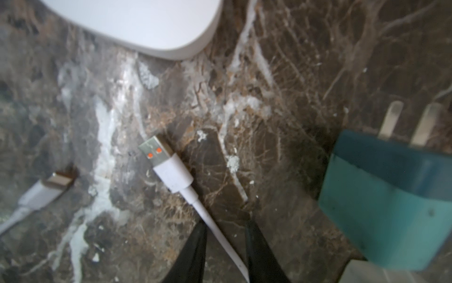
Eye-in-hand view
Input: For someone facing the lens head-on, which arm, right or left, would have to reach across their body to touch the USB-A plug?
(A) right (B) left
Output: (B)
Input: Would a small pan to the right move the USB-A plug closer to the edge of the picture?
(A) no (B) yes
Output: (B)
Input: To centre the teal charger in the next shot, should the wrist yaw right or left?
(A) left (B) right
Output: (B)
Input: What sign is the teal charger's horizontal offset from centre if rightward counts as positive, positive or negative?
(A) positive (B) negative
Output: (A)
